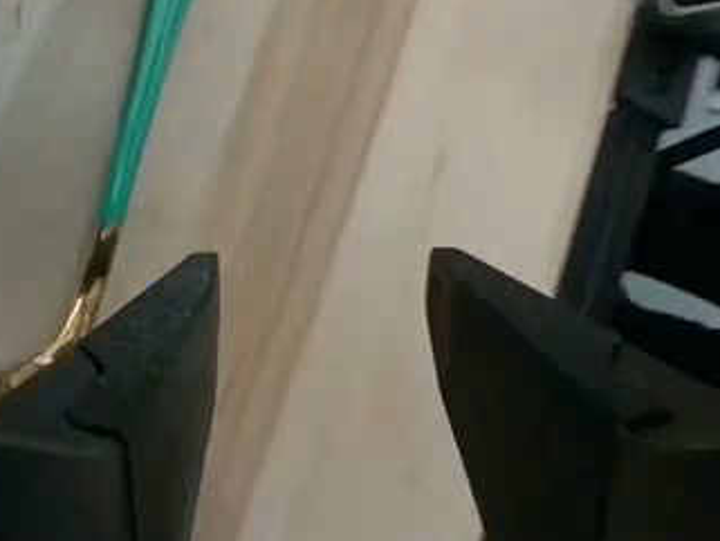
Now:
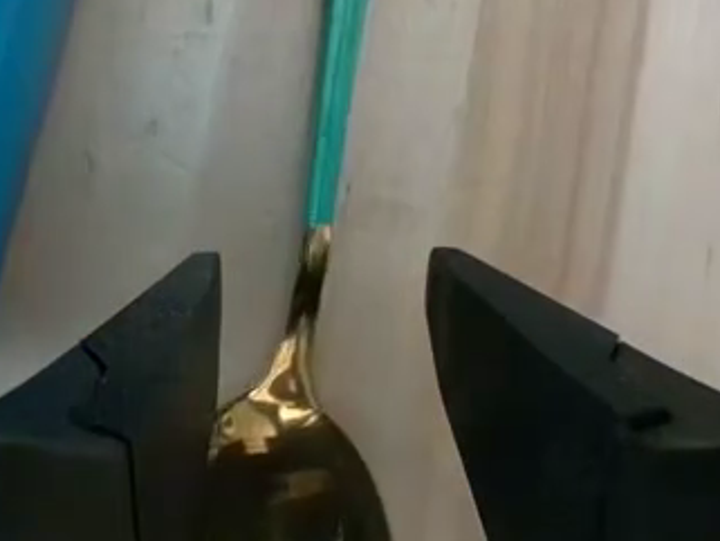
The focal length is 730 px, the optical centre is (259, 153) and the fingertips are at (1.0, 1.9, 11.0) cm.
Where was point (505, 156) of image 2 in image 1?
[257, 178]
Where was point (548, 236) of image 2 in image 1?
[282, 247]
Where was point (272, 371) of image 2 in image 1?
[59, 339]
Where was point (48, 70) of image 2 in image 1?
out of view
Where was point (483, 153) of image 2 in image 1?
[237, 174]
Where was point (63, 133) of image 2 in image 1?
out of view
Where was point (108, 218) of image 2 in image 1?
out of view
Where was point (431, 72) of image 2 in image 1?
[206, 98]
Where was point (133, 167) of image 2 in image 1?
out of view
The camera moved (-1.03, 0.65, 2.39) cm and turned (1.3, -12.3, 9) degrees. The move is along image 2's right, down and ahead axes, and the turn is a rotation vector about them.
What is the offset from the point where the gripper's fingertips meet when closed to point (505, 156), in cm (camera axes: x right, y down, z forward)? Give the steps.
Match in image 1: (257, 178)
Lens distortion: small
Corrected for the turn = (257, 178) rotated by (-1.3, 12.3, -9) degrees = (421, 183)
Shift in x = 421 − 505 = -84 px
Pixels from centre = 421 − 259 = 162 px
Depth = (focal length × move right − pixels from centre × move ahead) ÷ shift = (730 × (-1.03) − 162 × 2.39) ÷ (-84) = (-751.9 − 387.18) ÷ (-84) = -1139.08 ÷ (-84) = 13.6 cm
Right of the camera = (x − centre x) × depth ÷ focal length = (505 − 259) × 13.6 ÷ 730 = 4.6 cm
Down from the camera = (y − centre y) × depth ÷ focal length = (156 − 153) × 13.6 ÷ 730 = 0.1 cm
From the fingertips = (right, down, depth) − fingertips = (4.6, 0.1, 13.6) − (1.0, 1.9, 11.0) = (3.6, -1.8, 2.6) cm
Would closing now pinch that exact spot? no
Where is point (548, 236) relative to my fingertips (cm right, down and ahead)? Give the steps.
Match in image 1: (282, 247)
Lens distortion: small
Corrected for the turn = (282, 247) rotated by (-1.3, 12.3, -9) degrees = (459, 250)
Shift in x = 459 − 548 = -89 px
Pixels from centre = 459 − 259 = 200 px
Depth = (focal length × move right − pixels from centre × move ahead) ÷ shift = (730 × (-1.03) − 200 × 2.39) ÷ (-89) = (-751.9 − 478) ÷ (-89) = -1229.9 ÷ (-89) = 13.8 cm
Right of the camera = (x − centre x) × depth ÷ focal length = (548 − 259) × 13.8 ÷ 730 = 5.5 cm
Down from the camera = (y − centre y) × depth ÷ focal length = (236 − 153) × 13.8 ÷ 730 = 1.6 cm
From the fingertips = (right, down, depth) − fingertips = (5.5, 1.6, 13.8) − (1.0, 1.9, 11.0) = (4.5, -0.3, 2.8) cm
Would closing now pinch that exact spot? no
